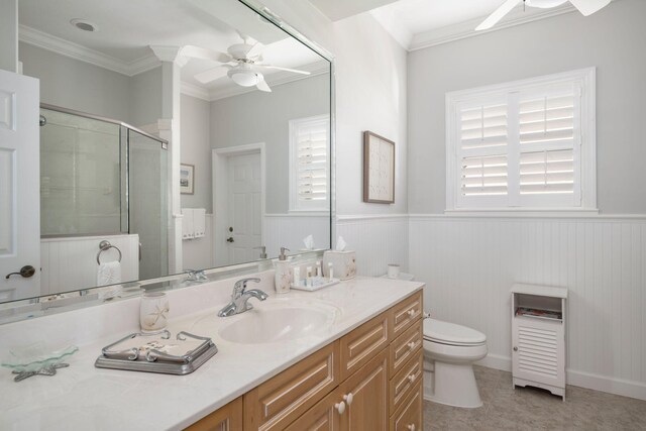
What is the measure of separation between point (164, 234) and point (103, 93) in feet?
1.67

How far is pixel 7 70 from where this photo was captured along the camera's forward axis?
919 mm

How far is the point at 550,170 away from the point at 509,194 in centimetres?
34

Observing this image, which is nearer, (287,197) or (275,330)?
(275,330)

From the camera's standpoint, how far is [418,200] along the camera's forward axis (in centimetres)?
341

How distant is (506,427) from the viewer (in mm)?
2215

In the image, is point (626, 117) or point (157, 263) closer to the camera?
point (157, 263)

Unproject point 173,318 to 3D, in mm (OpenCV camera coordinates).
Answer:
(-538, 370, 1291)

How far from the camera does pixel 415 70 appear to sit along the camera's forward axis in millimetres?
3416

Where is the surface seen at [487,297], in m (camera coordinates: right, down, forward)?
(1.41, 0.70, 3.09)

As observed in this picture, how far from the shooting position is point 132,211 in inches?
47.5

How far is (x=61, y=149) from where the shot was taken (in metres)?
1.01

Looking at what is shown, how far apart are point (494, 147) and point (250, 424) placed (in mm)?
2903

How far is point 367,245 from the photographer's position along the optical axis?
2711 millimetres

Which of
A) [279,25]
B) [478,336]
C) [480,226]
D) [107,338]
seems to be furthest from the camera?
[480,226]

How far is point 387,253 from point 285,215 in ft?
4.21

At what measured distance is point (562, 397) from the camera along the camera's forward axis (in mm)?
2527

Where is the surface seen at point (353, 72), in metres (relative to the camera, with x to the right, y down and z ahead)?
(0.22, -1.02, 2.55)

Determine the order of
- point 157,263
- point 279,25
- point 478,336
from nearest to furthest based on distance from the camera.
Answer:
1. point 157,263
2. point 279,25
3. point 478,336

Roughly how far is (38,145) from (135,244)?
0.41 meters

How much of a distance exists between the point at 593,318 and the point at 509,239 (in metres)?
0.80

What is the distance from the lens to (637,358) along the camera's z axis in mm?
2559

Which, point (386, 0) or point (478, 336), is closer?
point (386, 0)
